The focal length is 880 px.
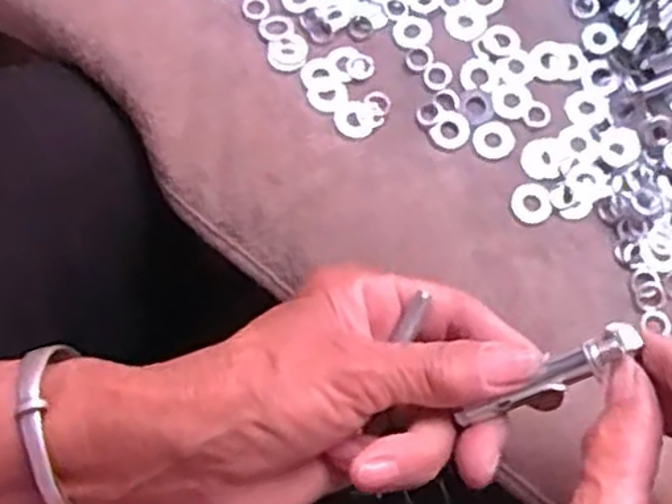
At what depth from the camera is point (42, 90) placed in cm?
40.7

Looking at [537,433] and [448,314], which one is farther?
[537,433]

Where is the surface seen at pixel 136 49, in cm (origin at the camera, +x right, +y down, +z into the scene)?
(-8.6, -8.8, 38.5)

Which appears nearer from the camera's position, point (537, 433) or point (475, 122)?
point (537, 433)

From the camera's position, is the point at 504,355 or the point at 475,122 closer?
the point at 504,355

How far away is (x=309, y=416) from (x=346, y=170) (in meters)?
0.130

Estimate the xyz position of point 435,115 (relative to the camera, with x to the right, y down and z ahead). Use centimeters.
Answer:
(4.2, -5.8, 37.5)

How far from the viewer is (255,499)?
282mm

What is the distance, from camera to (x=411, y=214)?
355mm

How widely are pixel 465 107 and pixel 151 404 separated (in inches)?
7.45

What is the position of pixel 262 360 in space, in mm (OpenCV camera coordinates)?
(-23, 33, 271)

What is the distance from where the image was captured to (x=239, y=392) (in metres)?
0.264

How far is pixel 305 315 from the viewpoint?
28.4cm

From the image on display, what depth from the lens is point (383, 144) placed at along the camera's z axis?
37.1cm

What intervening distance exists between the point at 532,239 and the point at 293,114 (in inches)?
4.43

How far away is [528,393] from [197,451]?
10.6 centimetres

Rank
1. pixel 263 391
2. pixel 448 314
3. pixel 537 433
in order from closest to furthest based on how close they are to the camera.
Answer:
pixel 263 391, pixel 448 314, pixel 537 433

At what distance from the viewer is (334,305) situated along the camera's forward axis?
28.9 centimetres

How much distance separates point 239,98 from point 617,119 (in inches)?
6.32

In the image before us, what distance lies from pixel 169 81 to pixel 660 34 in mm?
208

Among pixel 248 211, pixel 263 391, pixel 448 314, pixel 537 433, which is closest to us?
pixel 263 391

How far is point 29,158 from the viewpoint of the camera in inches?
15.88

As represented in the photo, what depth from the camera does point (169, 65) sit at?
382mm
